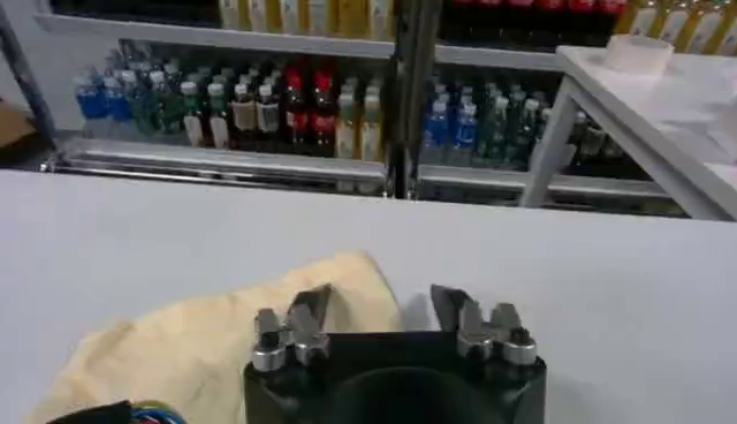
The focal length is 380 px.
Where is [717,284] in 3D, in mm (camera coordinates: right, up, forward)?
(205, -38, 224)

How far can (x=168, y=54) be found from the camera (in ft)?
3.305

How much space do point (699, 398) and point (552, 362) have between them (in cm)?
6.5

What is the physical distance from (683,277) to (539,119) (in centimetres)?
89.0

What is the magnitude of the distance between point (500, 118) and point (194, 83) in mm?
828

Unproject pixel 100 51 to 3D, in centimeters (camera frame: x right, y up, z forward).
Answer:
(-73.8, 45.5, 102.1)

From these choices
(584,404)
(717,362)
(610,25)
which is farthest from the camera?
(610,25)

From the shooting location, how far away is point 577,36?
0.921m

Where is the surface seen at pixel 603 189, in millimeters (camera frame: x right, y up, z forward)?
(604, 78, 989)

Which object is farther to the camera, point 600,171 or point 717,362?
point 600,171

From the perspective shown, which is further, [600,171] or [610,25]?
[600,171]

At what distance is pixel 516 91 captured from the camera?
0.996 m

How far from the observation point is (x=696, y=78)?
591mm

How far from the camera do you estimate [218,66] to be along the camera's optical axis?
103.6cm

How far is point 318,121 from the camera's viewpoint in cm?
105.8

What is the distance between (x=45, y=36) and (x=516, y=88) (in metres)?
1.246

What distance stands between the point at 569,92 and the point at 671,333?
0.651 m

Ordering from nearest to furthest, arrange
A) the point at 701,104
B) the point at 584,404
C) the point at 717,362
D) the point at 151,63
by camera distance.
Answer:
the point at 584,404
the point at 717,362
the point at 701,104
the point at 151,63

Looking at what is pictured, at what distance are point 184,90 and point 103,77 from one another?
0.241m

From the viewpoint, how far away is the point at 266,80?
101.6cm

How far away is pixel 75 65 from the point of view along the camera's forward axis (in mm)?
1051

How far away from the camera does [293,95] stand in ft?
3.371

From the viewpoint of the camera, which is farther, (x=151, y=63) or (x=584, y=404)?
(x=151, y=63)
